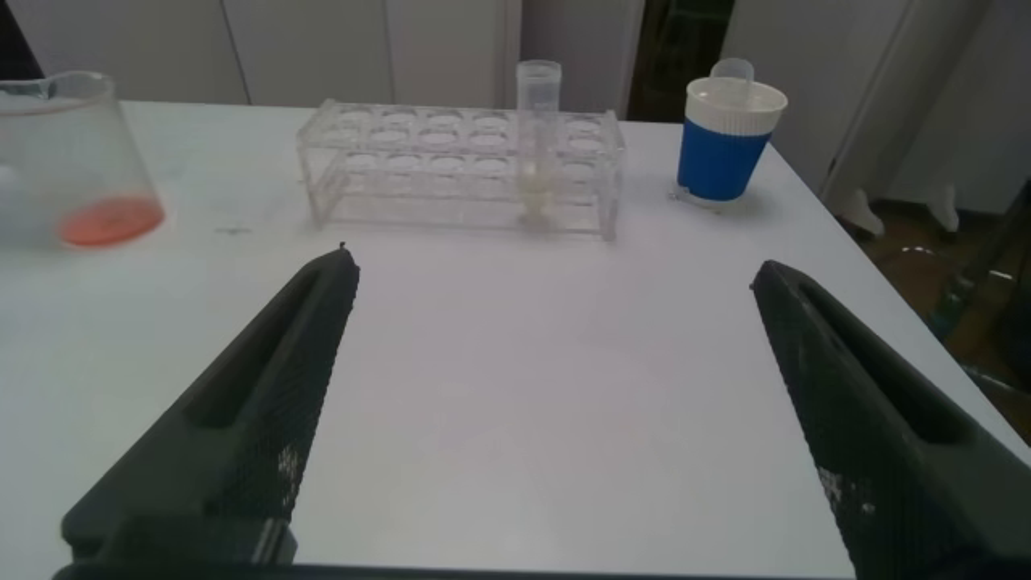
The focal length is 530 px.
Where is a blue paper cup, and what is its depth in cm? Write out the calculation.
Pixel: (735, 105)
Edges: (724, 201), (739, 80)
Apparent size = sqrt((739 - 724)**2 + (201 - 80)**2) = 122 px
Real size ~ 9.8 cm
Distance from the camera = focal length * real size / apparent size = 530 * 9.8 / 122 = 42.6 cm
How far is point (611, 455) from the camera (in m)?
0.266
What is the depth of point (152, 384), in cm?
29.2
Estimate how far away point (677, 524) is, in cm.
23.9
